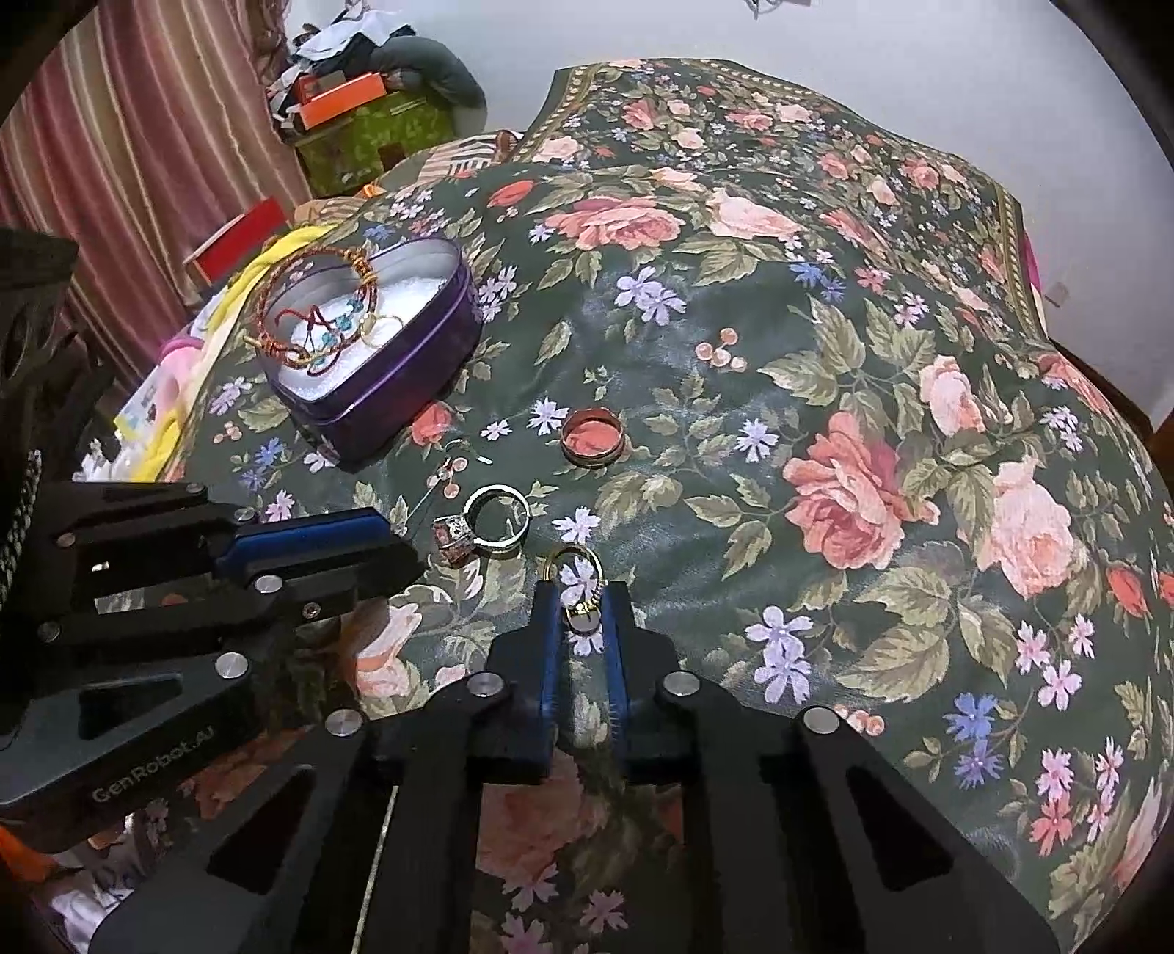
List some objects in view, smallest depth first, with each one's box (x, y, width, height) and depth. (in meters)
- silver ring: [432, 484, 99, 82]; 0.137 m
- purple heart-shaped tin: [258, 238, 223, 226]; 0.151 m
- beaded bracelet: [245, 244, 134, 132]; 0.155 m
- red box: [184, 197, 103, 88]; 0.738 m
- green box: [293, 91, 161, 107]; 1.089 m

